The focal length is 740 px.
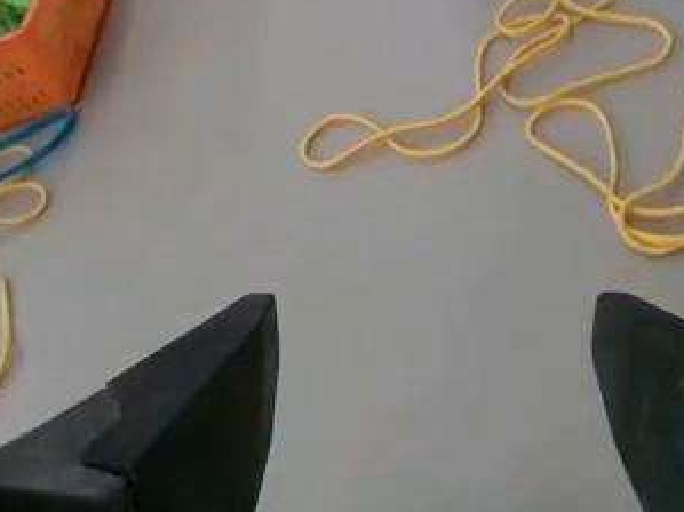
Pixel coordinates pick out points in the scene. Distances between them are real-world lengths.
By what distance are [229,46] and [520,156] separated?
0.19 m

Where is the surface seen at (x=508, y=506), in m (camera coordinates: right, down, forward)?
(0.045, 0.067, 0.203)

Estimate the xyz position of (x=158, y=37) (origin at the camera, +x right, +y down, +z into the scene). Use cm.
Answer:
(-10.5, -12.6, 42.1)

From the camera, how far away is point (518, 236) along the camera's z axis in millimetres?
253

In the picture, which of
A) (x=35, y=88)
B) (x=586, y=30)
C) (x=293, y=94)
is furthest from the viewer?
(x=35, y=88)

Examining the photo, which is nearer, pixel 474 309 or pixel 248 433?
pixel 248 433

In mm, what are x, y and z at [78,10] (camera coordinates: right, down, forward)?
(-152, -143, 424)

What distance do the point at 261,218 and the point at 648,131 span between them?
0.15 m

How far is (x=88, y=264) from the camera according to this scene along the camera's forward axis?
0.32 meters

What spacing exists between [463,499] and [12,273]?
9.13 inches

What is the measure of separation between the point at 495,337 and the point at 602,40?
0.465 ft

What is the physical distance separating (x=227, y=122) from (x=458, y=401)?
187 millimetres

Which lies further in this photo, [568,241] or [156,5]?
[156,5]

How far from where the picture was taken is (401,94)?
31.8 cm

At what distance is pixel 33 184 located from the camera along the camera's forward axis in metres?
0.37

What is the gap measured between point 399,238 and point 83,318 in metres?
0.13

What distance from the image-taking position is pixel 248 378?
0.294ft

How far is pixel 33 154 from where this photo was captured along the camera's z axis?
38.2 centimetres

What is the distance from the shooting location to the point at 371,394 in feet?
0.78

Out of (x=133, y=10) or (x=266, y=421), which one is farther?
(x=133, y=10)

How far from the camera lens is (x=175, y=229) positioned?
318mm

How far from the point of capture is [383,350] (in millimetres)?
246

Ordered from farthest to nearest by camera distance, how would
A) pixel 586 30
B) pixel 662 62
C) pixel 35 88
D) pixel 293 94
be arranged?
pixel 35 88, pixel 293 94, pixel 586 30, pixel 662 62
